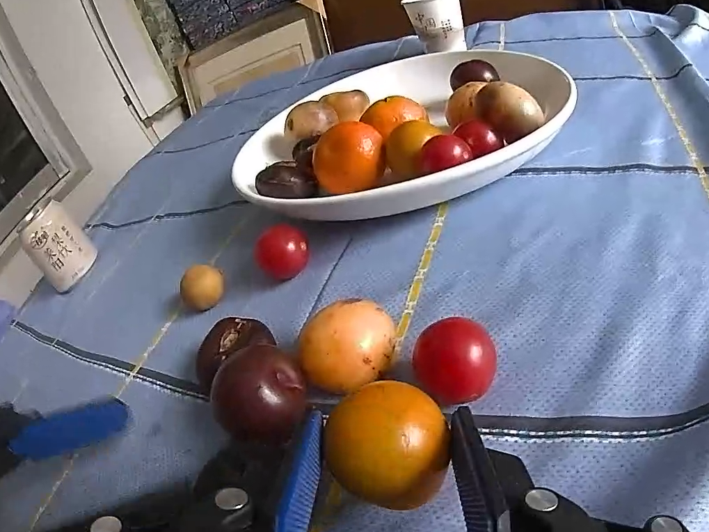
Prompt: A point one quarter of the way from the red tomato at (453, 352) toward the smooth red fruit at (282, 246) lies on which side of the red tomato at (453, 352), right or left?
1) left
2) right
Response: 1

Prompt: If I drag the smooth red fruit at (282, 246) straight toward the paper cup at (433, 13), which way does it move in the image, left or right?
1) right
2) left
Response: 1

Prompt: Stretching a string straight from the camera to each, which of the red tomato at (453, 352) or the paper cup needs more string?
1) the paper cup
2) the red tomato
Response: 1

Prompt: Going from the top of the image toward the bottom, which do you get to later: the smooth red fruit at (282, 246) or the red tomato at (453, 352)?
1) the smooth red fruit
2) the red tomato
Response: 2

